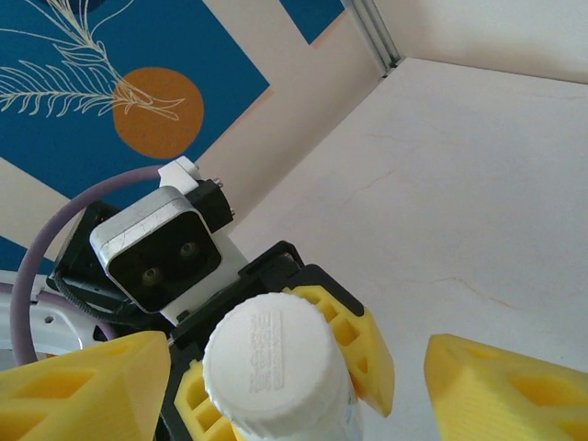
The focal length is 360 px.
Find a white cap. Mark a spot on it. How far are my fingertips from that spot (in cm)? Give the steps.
Where the fingertips would meet: at (297, 349), depth ≈ 9.4 cm
White cap: at (274, 363), depth ≈ 9.9 cm
Forward = object depth − fingertip depth = 9.9 − 9.4 = 0.5 cm
Right of the fingertips ≈ -0.6 cm
Down from the fingertips ≈ 0.6 cm
Distance = √(forward² + right² + down²) = √(0.5² + (-0.6)² + 0.6²) = 1.0 cm
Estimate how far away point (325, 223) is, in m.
0.580
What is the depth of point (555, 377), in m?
0.069
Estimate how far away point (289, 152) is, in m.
0.789
